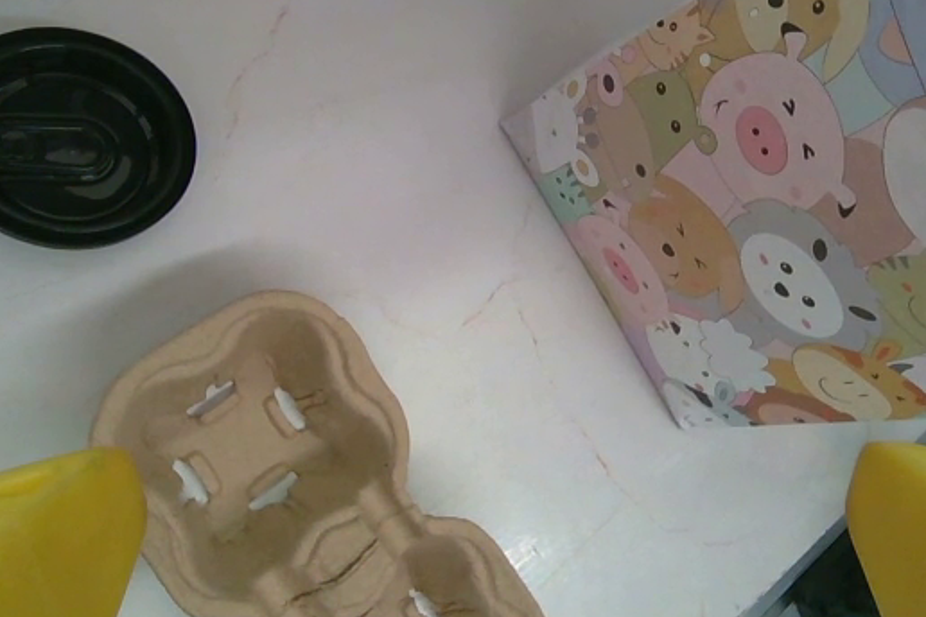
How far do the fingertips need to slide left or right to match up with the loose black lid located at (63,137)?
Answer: 17.2 cm to the left
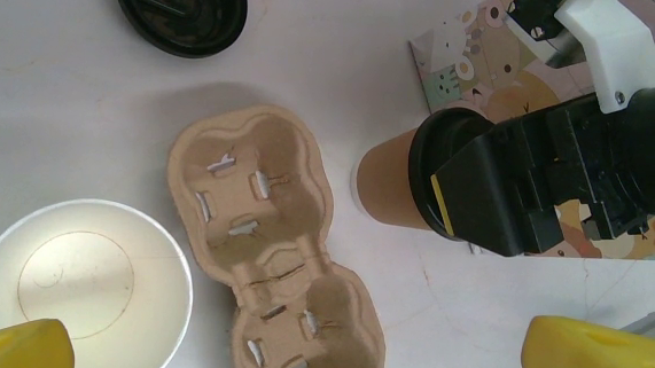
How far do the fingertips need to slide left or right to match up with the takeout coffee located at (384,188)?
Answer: 6.5 cm to the right
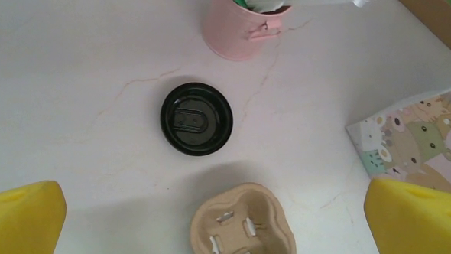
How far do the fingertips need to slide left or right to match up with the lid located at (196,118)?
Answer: 1.9 cm to the left
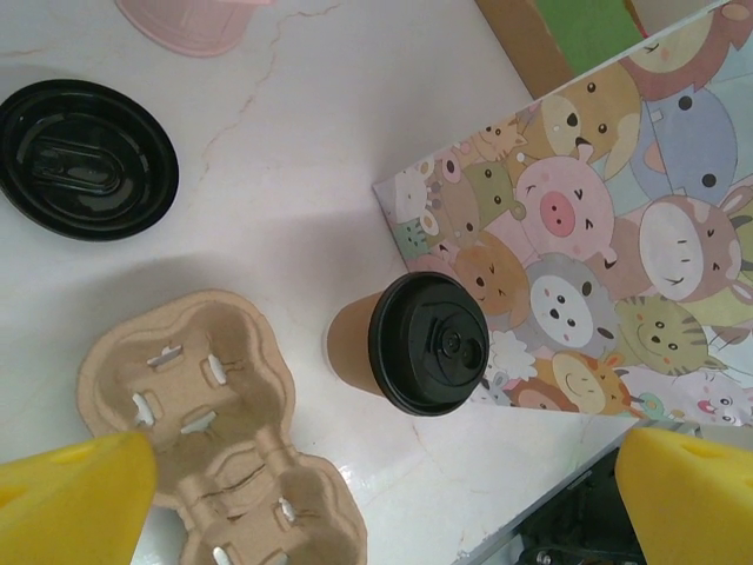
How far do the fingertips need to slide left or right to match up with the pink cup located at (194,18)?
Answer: 11.5 cm to the left
